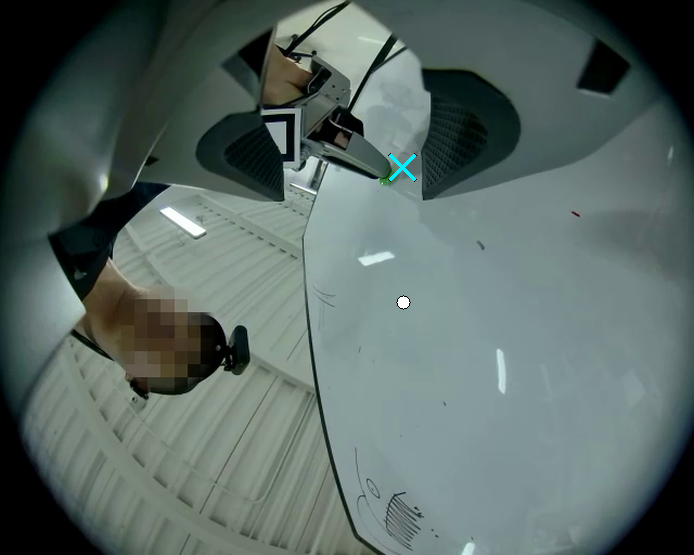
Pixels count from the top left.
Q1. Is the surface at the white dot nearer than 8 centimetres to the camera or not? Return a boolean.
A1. False

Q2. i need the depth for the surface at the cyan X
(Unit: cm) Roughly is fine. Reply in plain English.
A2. The depth is 20 centimetres.

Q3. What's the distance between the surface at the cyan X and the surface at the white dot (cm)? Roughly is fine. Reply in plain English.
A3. Best guess: 19 centimetres.

